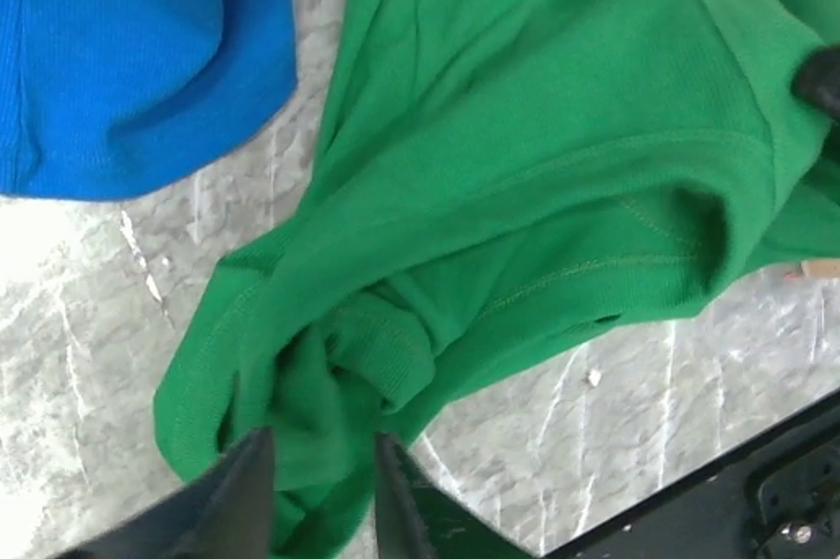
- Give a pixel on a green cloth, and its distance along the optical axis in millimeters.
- (562, 169), 210 millimetres
